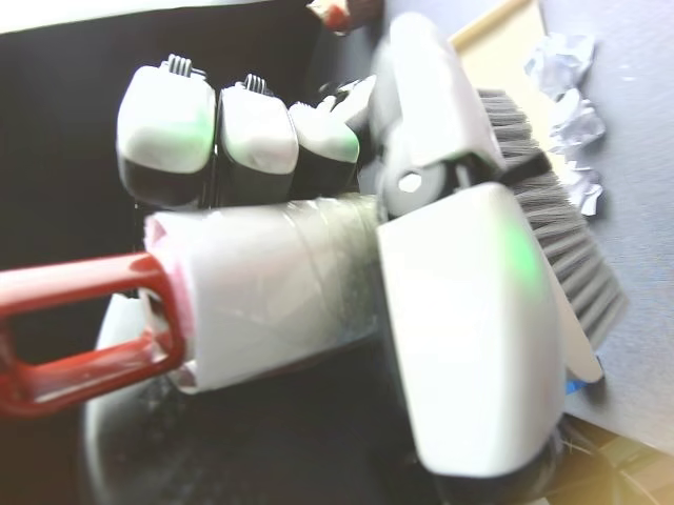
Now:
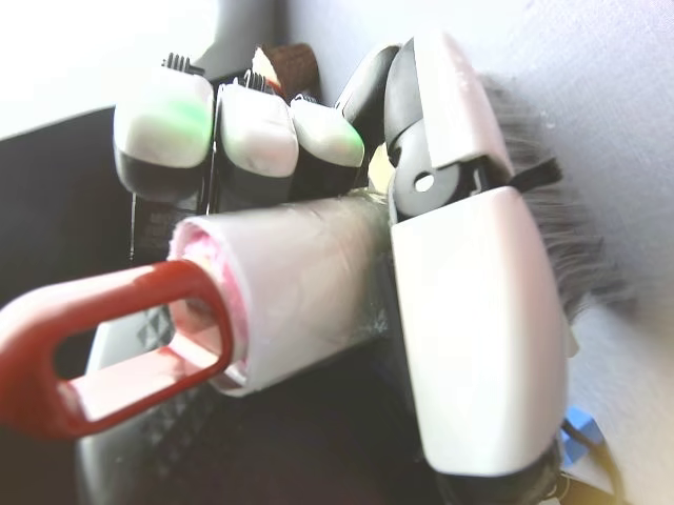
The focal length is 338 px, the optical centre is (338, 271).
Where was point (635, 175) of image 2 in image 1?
out of view
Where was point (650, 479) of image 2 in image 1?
[642, 408]
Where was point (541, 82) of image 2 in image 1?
[626, 36]
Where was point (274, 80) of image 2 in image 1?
[338, 7]
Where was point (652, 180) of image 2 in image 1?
out of view
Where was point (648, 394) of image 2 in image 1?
[659, 330]
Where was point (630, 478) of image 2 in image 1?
[623, 408]
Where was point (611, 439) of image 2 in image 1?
[614, 373]
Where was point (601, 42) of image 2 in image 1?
out of view
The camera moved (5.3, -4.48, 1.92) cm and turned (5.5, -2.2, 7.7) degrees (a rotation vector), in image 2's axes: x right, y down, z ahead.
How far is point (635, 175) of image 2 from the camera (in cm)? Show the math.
Same point in image 1: out of view, so can't triangulate
Depth ≈ 16.3 cm
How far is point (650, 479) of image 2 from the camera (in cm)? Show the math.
Same point in image 1: (642, 408)
Lens distortion: too large to triangulate
Depth ≈ 21.7 cm
